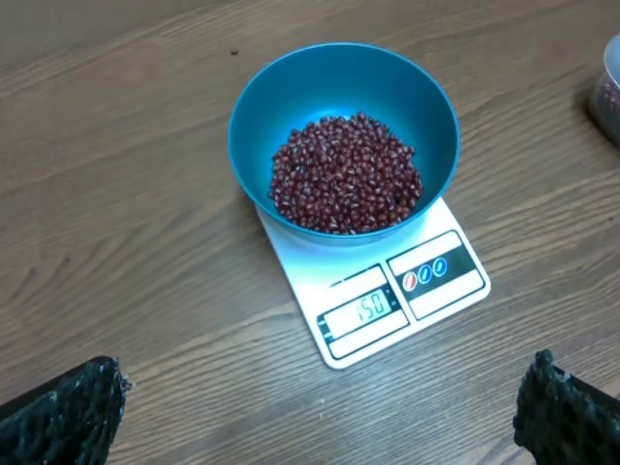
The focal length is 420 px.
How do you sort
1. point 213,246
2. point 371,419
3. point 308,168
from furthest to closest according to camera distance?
1. point 213,246
2. point 308,168
3. point 371,419

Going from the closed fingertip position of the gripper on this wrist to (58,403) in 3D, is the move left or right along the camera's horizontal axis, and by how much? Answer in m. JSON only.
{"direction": "left", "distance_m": 0.048}

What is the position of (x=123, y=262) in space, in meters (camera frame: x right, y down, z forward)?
(-0.166, 0.027, 0.382)

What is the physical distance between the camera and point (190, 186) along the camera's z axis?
1.343 feet

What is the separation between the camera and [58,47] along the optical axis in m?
0.487

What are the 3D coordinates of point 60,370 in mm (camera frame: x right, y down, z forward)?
(-203, 112, 348)

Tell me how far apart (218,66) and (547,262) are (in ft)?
1.280

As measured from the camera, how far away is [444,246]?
1.156 ft

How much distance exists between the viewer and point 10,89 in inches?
18.38

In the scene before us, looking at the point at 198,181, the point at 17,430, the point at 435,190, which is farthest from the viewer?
the point at 198,181

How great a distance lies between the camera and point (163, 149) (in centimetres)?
42.8

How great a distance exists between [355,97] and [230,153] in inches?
5.31

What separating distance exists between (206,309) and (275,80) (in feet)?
0.650

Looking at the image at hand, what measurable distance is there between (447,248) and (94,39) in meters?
0.455

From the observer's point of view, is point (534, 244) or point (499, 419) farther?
point (534, 244)

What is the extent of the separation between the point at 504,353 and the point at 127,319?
31.6 cm

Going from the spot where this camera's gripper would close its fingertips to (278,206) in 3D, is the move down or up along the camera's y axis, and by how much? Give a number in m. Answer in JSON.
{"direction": "up", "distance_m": 0.055}

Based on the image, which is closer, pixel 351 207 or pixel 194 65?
pixel 351 207

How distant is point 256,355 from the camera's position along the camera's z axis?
0.345 meters

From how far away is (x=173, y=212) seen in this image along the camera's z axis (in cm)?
39.9

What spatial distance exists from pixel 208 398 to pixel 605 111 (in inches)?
17.54

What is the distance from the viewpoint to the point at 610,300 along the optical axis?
0.348m

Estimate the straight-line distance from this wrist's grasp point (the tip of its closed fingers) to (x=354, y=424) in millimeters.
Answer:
255

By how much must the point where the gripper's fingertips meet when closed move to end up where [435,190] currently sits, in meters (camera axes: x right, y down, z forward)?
(0.088, -0.065, 0.206)

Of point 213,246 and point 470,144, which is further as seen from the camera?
point 470,144

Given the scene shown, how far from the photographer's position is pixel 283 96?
13.85 inches

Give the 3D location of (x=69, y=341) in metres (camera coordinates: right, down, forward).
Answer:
(-0.201, 0.091, 0.357)
